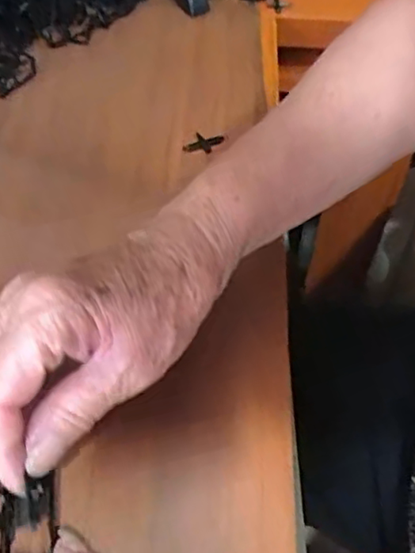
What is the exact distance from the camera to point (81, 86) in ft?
1.465

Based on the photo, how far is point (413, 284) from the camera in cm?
70.7

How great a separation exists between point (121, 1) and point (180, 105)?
12.1cm

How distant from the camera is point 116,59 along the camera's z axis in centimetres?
47.1

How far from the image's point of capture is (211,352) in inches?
12.63

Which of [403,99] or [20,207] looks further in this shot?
[20,207]

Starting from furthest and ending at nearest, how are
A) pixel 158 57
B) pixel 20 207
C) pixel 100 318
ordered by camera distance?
pixel 158 57 → pixel 20 207 → pixel 100 318

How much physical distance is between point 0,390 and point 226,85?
326mm

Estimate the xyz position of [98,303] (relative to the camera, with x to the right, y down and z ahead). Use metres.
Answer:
(-0.041, 0.010, 0.230)

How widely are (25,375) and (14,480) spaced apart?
0.137ft

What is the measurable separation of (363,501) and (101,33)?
0.400 m

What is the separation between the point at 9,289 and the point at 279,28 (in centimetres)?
37.7

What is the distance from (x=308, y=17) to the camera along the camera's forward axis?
1.792 ft

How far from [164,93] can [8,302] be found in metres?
0.265

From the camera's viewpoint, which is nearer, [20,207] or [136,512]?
[136,512]

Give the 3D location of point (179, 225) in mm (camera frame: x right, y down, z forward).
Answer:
(-12, -21, 265)

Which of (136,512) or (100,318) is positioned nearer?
(100,318)

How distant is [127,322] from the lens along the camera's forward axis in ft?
0.773

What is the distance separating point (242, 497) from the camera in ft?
0.906

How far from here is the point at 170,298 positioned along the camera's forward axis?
247 mm

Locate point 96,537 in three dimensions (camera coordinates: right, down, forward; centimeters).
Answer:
(-4.9, 11.5, 25.9)

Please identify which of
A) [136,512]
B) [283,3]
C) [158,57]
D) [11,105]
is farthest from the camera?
[283,3]

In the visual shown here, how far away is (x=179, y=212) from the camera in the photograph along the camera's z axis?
0.272 metres
